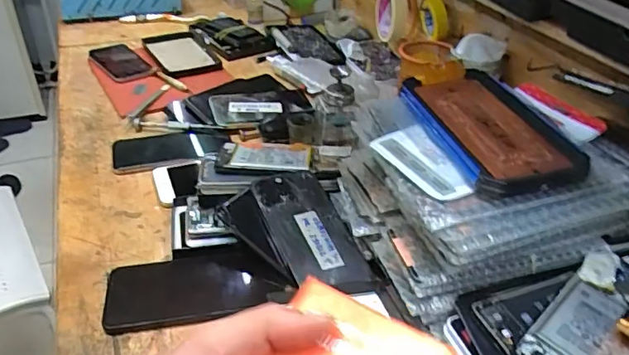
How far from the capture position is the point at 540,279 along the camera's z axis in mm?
415

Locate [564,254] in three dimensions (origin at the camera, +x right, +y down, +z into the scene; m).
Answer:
(0.205, 0.063, 0.426)

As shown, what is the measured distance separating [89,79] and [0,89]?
1227 millimetres

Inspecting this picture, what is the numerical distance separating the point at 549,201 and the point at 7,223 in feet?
3.089

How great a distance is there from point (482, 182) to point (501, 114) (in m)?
0.096

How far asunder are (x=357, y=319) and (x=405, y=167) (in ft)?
0.618

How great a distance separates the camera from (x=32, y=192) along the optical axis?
1564mm

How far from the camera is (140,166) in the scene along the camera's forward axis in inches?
25.53

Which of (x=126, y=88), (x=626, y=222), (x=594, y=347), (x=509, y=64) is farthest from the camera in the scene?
(x=126, y=88)

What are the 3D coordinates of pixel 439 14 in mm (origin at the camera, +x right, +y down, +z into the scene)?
(181, -237, 757)

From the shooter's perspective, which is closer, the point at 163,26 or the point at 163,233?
the point at 163,233

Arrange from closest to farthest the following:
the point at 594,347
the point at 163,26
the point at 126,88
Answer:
the point at 594,347, the point at 126,88, the point at 163,26

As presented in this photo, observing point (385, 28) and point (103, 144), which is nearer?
point (103, 144)

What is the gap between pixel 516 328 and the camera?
0.371 meters

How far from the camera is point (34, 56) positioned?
2.100m

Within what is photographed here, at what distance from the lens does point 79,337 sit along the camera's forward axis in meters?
0.444

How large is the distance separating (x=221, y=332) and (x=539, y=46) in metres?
0.519

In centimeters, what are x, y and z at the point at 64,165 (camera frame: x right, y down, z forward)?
(-31.4, -1.5, 65.3)

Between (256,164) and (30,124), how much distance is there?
164.6 centimetres

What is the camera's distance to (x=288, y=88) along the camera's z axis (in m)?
0.839

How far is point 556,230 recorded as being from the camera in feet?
1.341

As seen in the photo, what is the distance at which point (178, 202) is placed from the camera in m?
0.590
